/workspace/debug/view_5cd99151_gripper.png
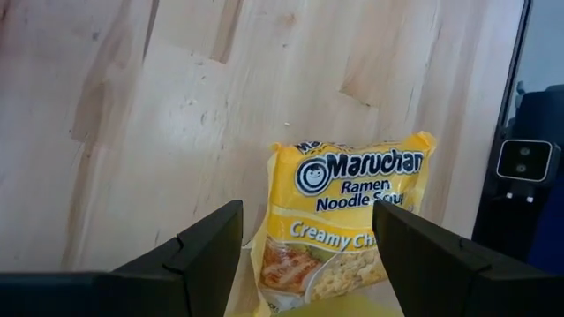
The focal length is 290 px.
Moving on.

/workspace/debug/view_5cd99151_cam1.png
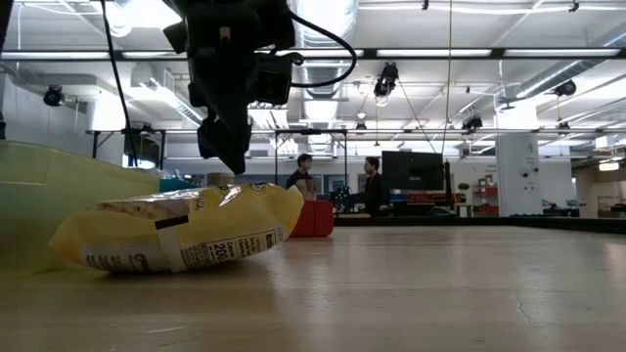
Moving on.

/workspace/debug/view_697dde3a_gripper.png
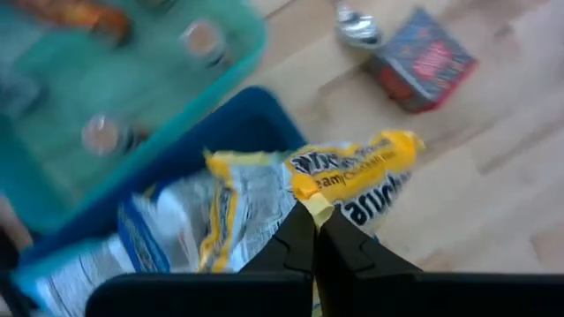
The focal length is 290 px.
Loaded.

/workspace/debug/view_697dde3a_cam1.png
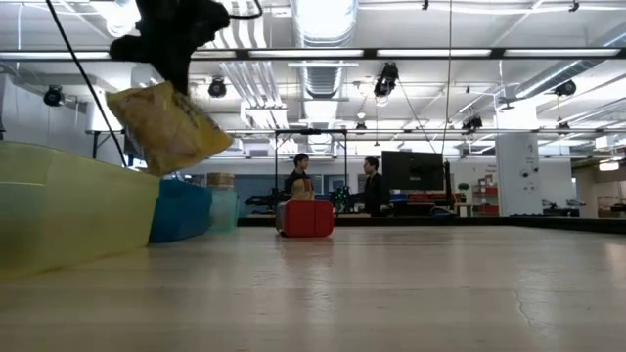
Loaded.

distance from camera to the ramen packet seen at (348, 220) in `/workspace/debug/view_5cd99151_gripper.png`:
178 mm
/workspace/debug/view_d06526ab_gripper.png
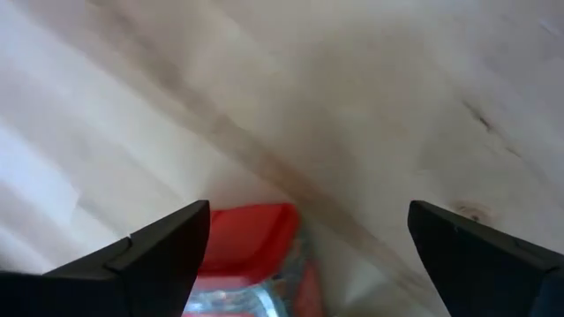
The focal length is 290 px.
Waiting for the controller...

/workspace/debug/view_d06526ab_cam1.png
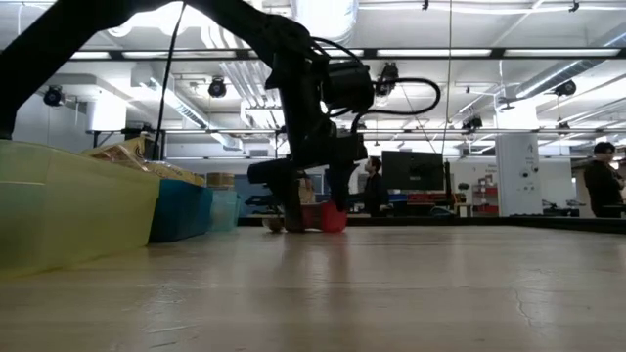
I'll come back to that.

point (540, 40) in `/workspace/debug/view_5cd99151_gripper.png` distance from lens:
347 mm
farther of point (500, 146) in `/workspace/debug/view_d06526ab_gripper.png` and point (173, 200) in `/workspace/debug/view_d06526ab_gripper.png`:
point (173, 200) in `/workspace/debug/view_d06526ab_gripper.png`
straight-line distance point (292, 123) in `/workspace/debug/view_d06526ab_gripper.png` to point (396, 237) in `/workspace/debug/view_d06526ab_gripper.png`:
69 mm
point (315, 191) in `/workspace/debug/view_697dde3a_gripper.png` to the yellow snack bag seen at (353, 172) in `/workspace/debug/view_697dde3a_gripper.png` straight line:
26 mm
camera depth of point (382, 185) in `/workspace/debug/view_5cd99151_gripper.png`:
182 mm
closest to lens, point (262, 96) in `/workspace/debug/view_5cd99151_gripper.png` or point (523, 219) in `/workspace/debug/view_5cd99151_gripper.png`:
point (262, 96) in `/workspace/debug/view_5cd99151_gripper.png`
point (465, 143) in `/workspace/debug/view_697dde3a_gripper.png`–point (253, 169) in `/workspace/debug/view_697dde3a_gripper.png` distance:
240 mm
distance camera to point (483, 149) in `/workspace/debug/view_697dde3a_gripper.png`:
312 mm
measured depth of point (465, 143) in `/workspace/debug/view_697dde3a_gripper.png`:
311 mm
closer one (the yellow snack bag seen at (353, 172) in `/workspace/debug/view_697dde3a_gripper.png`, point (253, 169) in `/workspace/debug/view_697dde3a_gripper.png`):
the yellow snack bag seen at (353, 172) in `/workspace/debug/view_697dde3a_gripper.png`
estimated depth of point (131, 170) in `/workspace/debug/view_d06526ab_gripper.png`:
156 mm
